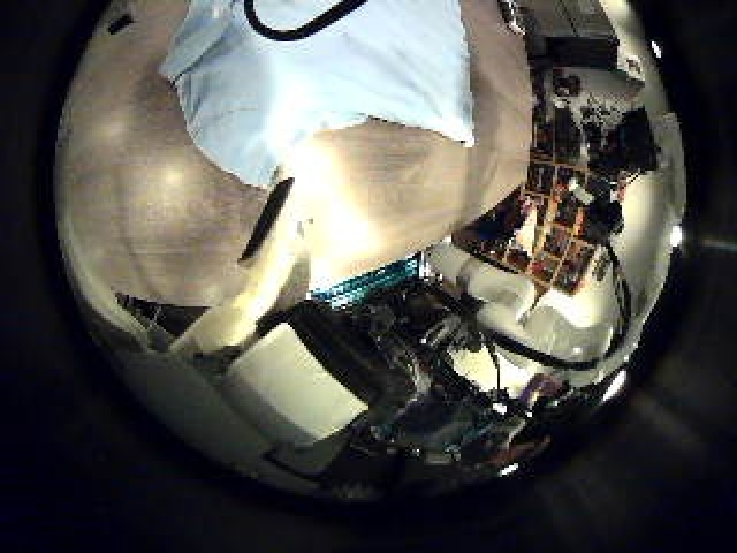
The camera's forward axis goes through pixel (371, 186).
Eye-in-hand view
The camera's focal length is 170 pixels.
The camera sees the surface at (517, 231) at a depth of 47 in.
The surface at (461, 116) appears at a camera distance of 13 in.
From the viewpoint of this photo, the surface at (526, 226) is 47 in away.
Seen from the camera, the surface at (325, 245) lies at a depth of 10 in.
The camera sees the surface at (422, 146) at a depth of 12 in.
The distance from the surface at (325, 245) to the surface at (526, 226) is 68 in.
